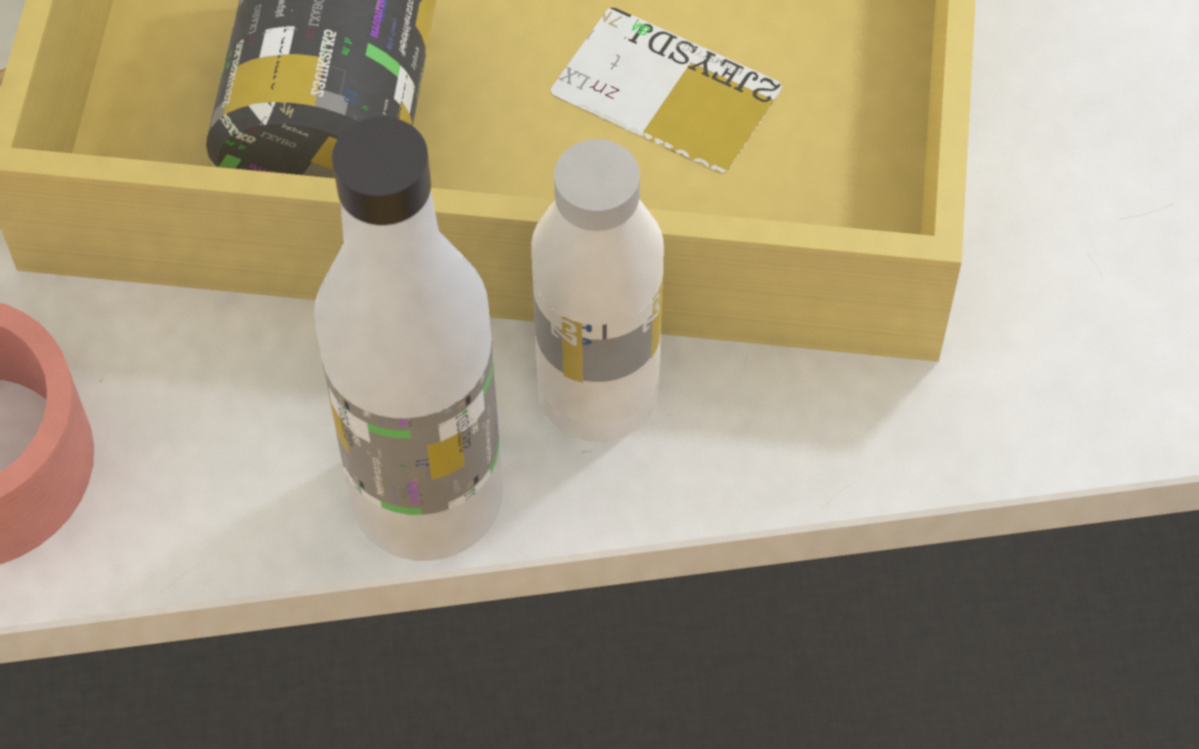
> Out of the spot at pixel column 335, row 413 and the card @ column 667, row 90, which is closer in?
the spot at pixel column 335, row 413
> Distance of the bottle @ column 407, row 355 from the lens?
0.838 m
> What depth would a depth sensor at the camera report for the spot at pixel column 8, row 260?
1.035 m
